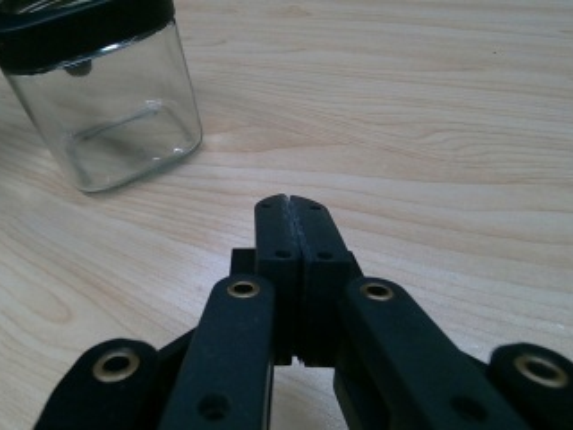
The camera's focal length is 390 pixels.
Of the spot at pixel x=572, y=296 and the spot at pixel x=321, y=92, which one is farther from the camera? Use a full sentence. Checking the spot at pixel x=321, y=92 against the spot at pixel x=572, y=296, the farther from the camera turns out to be the spot at pixel x=321, y=92.
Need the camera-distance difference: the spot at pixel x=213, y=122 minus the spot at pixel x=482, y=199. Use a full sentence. How much farther the spot at pixel x=213, y=122 is than the spot at pixel x=482, y=199 from the camera: 5.2 centimetres.
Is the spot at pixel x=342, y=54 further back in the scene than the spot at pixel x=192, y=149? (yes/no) yes
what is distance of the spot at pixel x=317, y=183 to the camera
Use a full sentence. From the lens, the spot at pixel x=317, y=183 is about 18.8 centimetres away.
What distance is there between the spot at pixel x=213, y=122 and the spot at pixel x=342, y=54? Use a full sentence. The spot at pixel x=213, y=122 and the spot at pixel x=342, y=54 sit about 10.8 centimetres from each other.
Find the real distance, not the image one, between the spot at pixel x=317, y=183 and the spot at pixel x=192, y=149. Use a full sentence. Measured in 3D, the distance from the spot at pixel x=317, y=183 to the spot at pixel x=192, y=149 is 7.2 centimetres.
